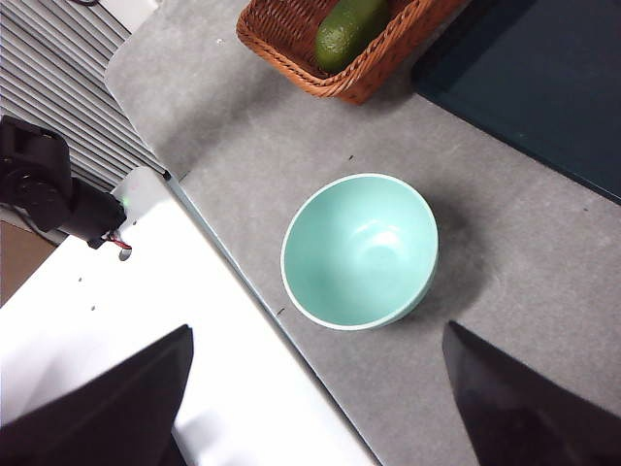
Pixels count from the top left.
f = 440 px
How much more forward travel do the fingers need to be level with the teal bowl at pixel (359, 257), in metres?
Close to 0.231 metres.
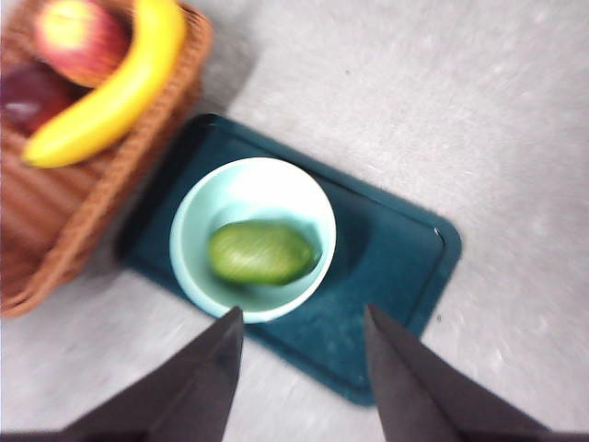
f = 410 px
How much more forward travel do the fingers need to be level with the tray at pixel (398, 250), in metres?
Close to 0.202 metres.
